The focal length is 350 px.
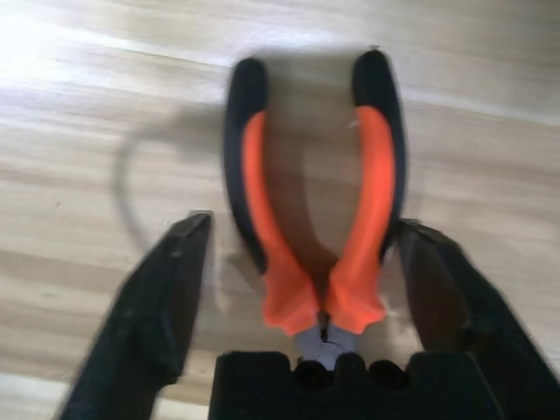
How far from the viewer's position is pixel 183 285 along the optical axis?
0.312 ft

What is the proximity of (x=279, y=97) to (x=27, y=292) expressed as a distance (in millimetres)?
121

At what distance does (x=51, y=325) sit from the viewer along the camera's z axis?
0.445 feet

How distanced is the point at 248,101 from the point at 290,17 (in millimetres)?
30

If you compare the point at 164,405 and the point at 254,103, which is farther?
the point at 164,405

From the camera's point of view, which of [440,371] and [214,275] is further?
[214,275]

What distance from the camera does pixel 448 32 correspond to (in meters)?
0.103

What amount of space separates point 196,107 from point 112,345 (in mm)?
74

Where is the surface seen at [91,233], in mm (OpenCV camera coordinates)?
(-66, 9, 125)

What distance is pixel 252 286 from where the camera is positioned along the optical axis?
0.127 metres

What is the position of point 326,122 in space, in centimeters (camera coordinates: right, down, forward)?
(1.7, -2.7, 11.3)

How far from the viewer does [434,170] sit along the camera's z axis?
11.3cm

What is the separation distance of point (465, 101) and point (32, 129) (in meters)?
0.142

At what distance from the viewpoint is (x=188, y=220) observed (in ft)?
0.383

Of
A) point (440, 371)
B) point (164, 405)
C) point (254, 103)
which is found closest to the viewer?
point (440, 371)

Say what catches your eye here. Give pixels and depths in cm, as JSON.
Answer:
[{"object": "orange-and-black-handled pliers", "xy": [354, 263], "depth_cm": 11.3}]

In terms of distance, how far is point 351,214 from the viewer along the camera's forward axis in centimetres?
12.1

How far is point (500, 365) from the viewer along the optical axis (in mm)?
72
